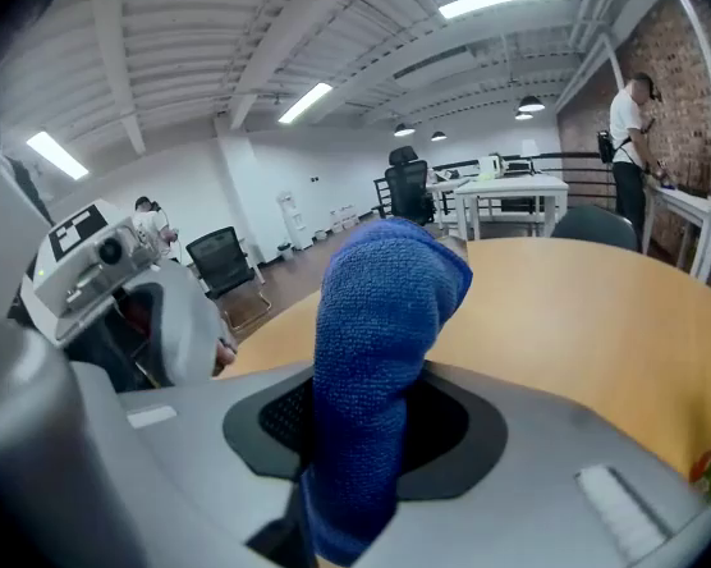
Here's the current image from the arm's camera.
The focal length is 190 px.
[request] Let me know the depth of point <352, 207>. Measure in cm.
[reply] Maybe 493.9 cm.
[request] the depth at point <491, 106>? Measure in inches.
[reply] Somewhere near 128.9 in.
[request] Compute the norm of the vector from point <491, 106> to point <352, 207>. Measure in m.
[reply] I get 5.004 m.
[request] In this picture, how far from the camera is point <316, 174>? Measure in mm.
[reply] 4165 mm.
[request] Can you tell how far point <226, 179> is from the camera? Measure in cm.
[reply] Maybe 288.3 cm.
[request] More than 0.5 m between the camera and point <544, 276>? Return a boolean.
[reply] false
